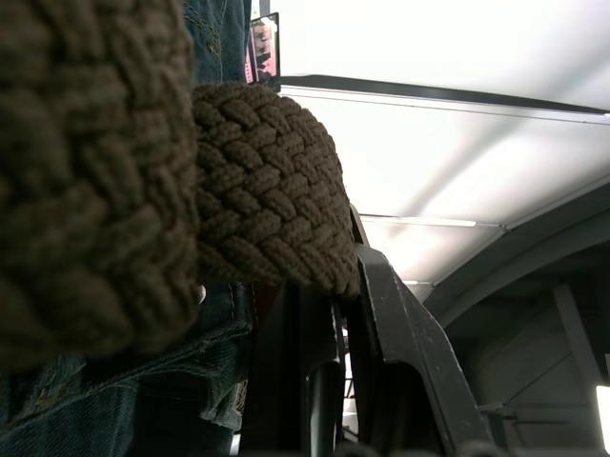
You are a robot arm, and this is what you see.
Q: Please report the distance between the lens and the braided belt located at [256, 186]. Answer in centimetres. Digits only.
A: 6.2
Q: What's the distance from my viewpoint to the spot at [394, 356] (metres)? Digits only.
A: 0.062
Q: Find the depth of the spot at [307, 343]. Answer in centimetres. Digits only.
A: 6.5
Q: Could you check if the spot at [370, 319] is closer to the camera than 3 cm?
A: No
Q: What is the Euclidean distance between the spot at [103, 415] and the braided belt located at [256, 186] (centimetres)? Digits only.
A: 12.1
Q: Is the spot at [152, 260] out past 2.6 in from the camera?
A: No
